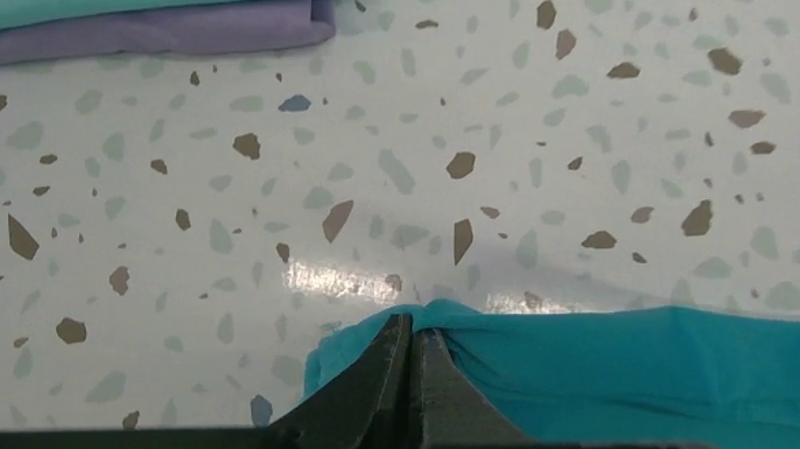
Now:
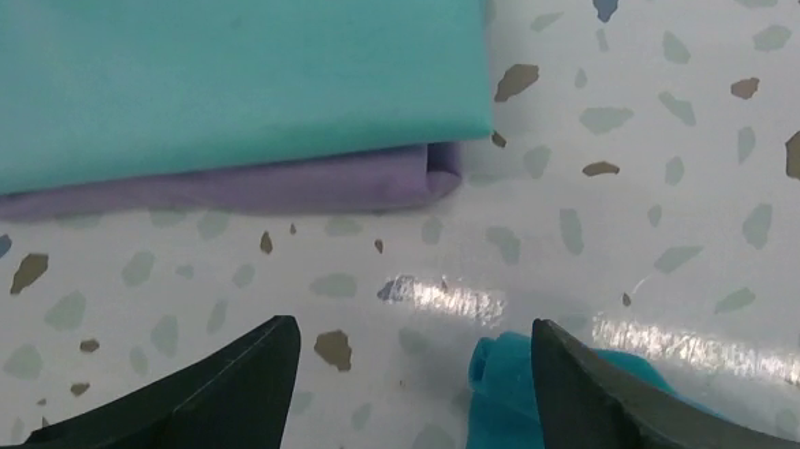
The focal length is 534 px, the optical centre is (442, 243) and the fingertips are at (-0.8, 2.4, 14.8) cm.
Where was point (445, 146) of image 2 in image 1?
[324, 3]
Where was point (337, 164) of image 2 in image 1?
[249, 8]
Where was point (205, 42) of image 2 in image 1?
out of view
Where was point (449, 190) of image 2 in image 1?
[328, 37]
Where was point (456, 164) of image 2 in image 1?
[332, 19]
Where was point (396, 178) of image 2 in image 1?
[290, 19]
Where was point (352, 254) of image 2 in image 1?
[260, 83]
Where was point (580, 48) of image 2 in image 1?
out of view
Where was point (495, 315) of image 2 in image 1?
[361, 115]
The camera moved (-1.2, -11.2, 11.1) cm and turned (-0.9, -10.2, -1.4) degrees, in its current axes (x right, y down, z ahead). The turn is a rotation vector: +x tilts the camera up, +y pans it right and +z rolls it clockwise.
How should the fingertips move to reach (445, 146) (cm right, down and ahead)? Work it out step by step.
Same point in image 1: (324, 3)
Lens distortion: small
Corrected for the turn = (324, 3) rotated by (0.9, 10.2, 1.4) degrees = (426, -3)
Shift in y = -3 - 146 = -149 px
Pixels from centre = -3 - 243 = -246 px
Depth = (focal length × move down - pixels from centre × move ahead) / shift = (534 × (-11.2) - (-246) × 11.1) / (-149) = (-5980.8 - (-2730.6)) / (-149) = -3250.2 / (-149) = 21.8 cm
Right of the camera = (x - centre x) × depth / focal length = (445 - 442) × 21.8 / 534 = 0.1 cm
Down from the camera = (y - centre y) × depth / focal length = (146 - 243) × 21.8 / 534 = -4.0 cm
Offset = (right, down, depth) - fingertips = (0.1, -4.0, 21.8) - (-0.8, 2.4, 14.8) = (0.9, -6.4, 7.0) cm
Between the fingers? no
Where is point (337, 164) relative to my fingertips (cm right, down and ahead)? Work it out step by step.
Same point in image 1: (249, 8)
Lens distortion: small
Corrected for the turn = (249, 8) rotated by (0.9, 10.2, 1.4) degrees = (356, 5)
Shift in y = 5 - 164 = -159 px
Pixels from centre = 5 - 243 = -238 px
Depth = (focal length × move down - pixels from centre × move ahead) / shift = (534 × (-11.2) - (-238) × 11.1) / (-159) = (-5980.8 - (-2641.8)) / (-159) = -3339 / (-159) = 21.0 cm
Right of the camera = (x - centre x) × depth / focal length = (337 - 442) × 21.0 / 534 = -4.1 cm
Down from the camera = (y - centre y) × depth / focal length = (164 - 243) × 21.0 / 534 = -3.1 cm
Offset = (right, down, depth) - fingertips = (-4.1, -3.1, 21.0) - (-0.8, 2.4, 14.8) = (-3.3, -5.5, 6.2) cm
Between the fingers? no
